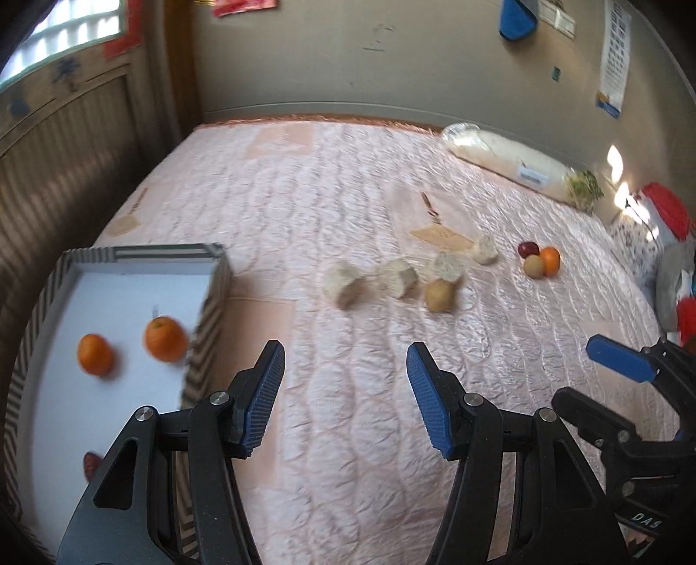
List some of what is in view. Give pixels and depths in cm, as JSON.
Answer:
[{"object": "striped-rim tray", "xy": [213, 300], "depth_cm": 17.2}]

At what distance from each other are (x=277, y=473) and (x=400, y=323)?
0.137m

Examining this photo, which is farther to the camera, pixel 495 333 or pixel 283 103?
pixel 283 103

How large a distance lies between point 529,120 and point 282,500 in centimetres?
100.2

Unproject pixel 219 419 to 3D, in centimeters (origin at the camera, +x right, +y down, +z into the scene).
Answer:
(-3.7, 4.0, 6.5)

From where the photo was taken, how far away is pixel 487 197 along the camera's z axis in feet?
1.074

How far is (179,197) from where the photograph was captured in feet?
0.939

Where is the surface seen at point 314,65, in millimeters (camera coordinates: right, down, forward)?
(-73, -547, 504)

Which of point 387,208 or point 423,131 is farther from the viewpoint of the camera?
point 423,131

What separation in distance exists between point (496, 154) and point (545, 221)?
0.429 feet

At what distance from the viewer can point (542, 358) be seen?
0.594 ft

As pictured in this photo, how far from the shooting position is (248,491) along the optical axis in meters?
0.117

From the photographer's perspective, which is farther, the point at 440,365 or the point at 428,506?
the point at 440,365

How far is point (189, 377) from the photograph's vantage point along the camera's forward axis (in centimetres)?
12.9

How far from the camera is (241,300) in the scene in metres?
0.200

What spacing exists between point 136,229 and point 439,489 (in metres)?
0.387

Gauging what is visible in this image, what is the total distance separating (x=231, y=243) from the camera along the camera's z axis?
9.39 inches

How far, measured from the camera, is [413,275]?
20.3 cm
